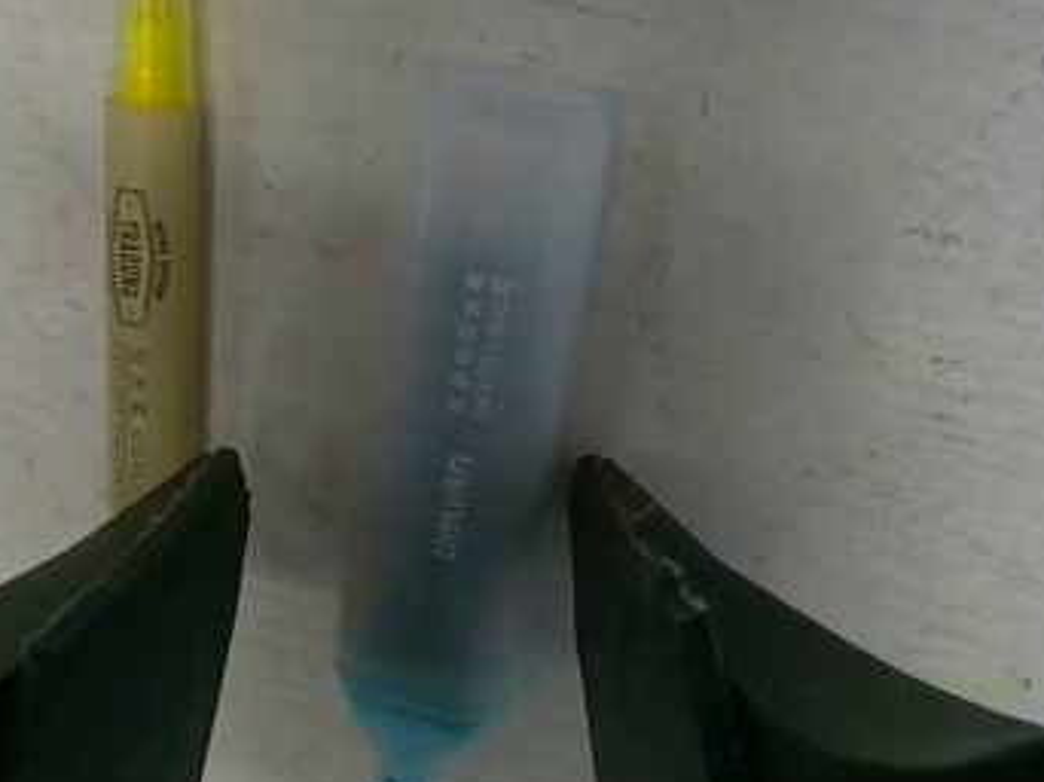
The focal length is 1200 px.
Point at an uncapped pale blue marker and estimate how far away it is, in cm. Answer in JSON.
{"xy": [471, 413], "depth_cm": 13.5}
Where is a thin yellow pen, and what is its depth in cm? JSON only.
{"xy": [151, 215], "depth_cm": 14.0}
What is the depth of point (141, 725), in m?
0.10
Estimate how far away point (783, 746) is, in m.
0.07
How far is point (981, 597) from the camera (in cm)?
14.3
